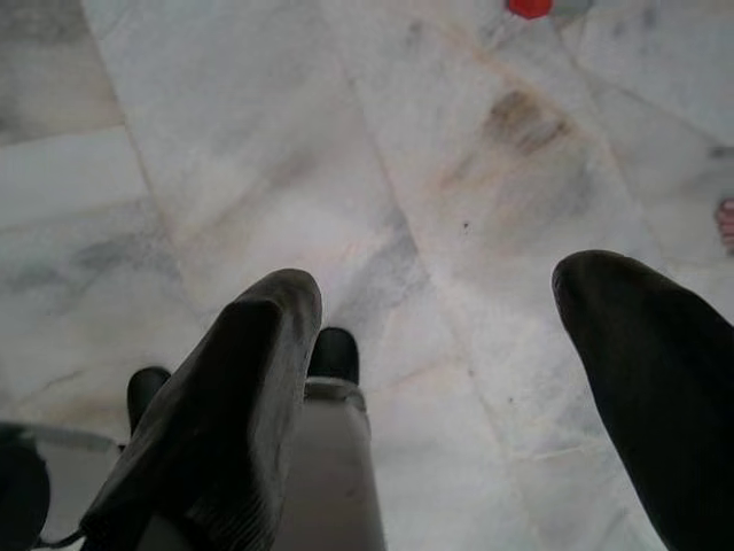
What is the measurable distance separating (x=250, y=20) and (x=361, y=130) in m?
0.233

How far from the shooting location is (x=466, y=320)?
0.648 meters

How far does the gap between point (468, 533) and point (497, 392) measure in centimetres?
19.5

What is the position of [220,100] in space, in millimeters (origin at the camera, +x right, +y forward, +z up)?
(-209, 663, 250)

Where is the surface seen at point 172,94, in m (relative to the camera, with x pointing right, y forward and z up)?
(-0.279, 0.662, 0.259)

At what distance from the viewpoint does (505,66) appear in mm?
677

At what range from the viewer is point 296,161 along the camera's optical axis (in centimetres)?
65.8

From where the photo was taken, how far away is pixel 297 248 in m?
0.649

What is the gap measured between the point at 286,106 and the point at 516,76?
340 millimetres

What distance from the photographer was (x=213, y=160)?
2.150 feet

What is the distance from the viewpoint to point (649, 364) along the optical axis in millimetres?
70

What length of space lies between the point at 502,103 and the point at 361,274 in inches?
12.76

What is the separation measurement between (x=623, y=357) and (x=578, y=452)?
0.659 metres

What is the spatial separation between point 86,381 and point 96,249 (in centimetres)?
18.1

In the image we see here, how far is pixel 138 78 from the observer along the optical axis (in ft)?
2.176

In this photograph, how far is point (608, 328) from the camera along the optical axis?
8.1 centimetres

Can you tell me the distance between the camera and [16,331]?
633 mm

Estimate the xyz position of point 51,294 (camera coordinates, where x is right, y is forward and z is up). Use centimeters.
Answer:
(-43.5, 63.7, -2.7)
